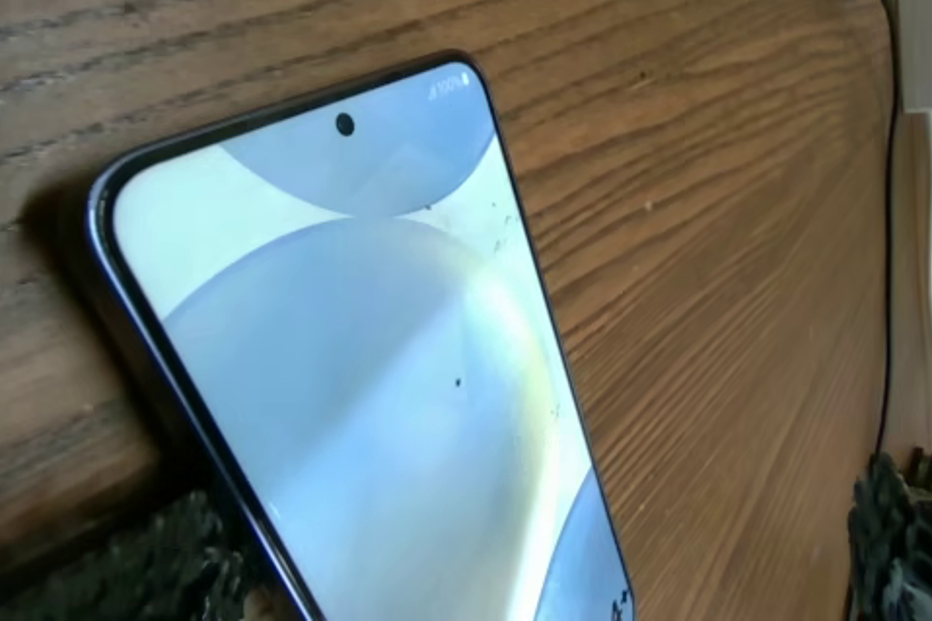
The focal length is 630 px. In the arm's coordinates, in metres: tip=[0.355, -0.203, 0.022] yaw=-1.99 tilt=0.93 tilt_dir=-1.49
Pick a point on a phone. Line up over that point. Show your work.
Phone: pixel (308, 234)
Going straight down, the gripper lands at: (427, 449)
Error right in the image ≈ -0.023 m
Error up in the image ≈ 0.039 m
Image right, in the arm's axes = (cos(yaw), sin(yaw)) = (cos(-1.99), sin(-1.99)) = (-0.407, -0.913)
Image up, in the arm's axes = (-sin(yaw), cos(yaw)) = (0.913, -0.407)
Move = error right × image right + error up × image up = -0.023 × (-0.407, -0.913) + 0.039 × (0.913, -0.407) = (0.045, 0.005) m
Target = tip + move = (0.355, -0.203) + (0.045, 0.005) = (0.400, -0.198) m
Distance to move = √(0.045² + 0.005²) = 0.045 m
Lined up to begin with (within 0.02 m)? 0.045 ≥ 0.02, so no
